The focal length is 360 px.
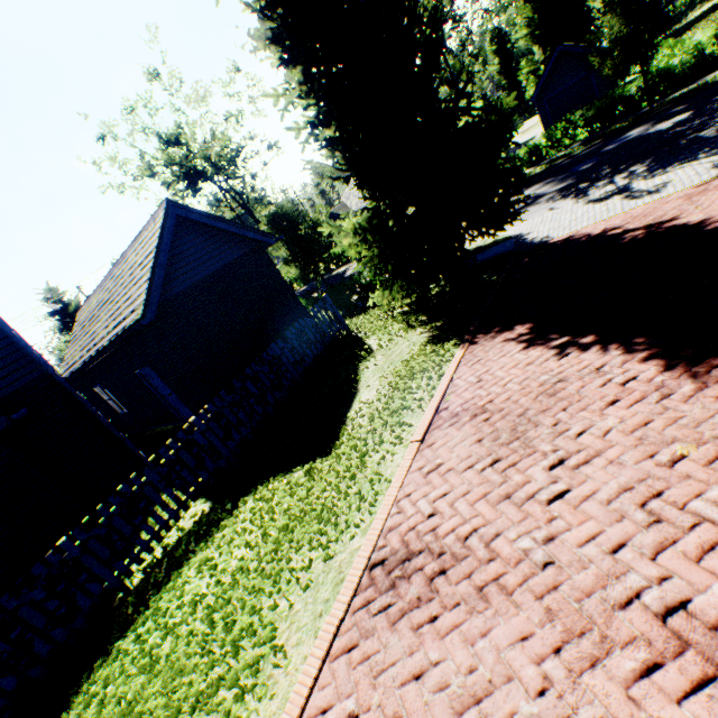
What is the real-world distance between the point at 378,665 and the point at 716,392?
163 inches

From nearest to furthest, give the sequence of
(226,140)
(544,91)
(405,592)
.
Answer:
1. (405,592)
2. (544,91)
3. (226,140)

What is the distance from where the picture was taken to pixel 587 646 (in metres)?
2.46

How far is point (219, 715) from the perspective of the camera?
341cm

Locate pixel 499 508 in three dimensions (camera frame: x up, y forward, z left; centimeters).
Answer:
(-155, 371, -145)

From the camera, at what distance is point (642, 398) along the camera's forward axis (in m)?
4.00

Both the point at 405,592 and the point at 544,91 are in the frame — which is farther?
the point at 544,91

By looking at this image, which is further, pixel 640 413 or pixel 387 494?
pixel 387 494

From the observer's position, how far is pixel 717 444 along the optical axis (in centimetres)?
314

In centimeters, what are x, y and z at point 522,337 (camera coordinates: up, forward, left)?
(41, 669, -304)

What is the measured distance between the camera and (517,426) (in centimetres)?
463

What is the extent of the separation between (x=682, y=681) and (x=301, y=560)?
3.66 metres

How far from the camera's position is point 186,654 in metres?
4.11

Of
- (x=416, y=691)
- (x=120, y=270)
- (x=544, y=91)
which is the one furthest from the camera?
(x=544, y=91)

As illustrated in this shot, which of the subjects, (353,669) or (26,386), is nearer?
(353,669)

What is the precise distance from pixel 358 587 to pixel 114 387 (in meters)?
14.1

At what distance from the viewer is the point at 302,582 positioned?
13.9 ft

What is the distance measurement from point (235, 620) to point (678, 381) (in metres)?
5.70

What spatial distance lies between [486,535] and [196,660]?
136 inches

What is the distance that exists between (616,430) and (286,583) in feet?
13.4

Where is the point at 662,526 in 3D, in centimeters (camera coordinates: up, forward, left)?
(-132, 282, -238)

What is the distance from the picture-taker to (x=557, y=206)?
14.4 metres

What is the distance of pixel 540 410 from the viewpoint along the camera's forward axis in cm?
469
